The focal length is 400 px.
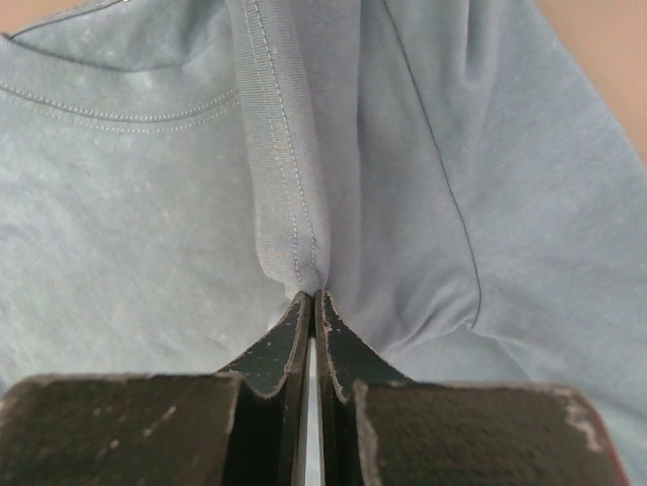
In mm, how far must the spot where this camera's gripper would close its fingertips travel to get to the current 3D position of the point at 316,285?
9

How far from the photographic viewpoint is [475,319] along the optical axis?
0.195 meters

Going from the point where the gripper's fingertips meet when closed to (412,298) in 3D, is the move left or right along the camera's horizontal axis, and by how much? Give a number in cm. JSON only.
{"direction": "right", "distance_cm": 4.8}

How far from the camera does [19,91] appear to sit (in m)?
0.184

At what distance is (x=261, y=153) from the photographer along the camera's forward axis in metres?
0.142

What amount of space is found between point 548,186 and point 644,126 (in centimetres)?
5.3

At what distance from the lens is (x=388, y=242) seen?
0.195 metres

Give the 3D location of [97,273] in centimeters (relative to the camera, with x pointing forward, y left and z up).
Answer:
(20.9, 12.0, -1.5)

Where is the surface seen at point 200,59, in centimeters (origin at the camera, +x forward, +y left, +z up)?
(18.9, 5.9, 9.0)

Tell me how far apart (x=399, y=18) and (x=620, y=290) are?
16.4cm

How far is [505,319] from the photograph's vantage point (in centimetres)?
19.3

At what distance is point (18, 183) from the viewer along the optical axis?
0.673ft

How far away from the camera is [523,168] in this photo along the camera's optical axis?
0.606ft

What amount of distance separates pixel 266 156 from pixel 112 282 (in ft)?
0.413

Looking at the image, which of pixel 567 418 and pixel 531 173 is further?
pixel 531 173

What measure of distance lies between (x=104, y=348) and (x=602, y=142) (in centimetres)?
27.1

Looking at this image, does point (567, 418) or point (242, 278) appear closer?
point (567, 418)

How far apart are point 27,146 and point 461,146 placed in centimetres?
21.7

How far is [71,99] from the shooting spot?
0.189 m

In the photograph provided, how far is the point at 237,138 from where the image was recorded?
0.194 metres

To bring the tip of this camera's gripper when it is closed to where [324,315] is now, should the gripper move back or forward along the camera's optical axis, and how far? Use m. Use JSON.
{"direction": "back", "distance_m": 0.032}

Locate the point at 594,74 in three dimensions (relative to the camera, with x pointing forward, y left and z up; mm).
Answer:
(182, -126, 80)

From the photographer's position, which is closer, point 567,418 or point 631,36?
point 567,418

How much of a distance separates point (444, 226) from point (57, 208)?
0.653ft

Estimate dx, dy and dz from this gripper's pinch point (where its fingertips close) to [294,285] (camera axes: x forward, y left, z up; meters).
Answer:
(-0.006, 0.007, 0.006)
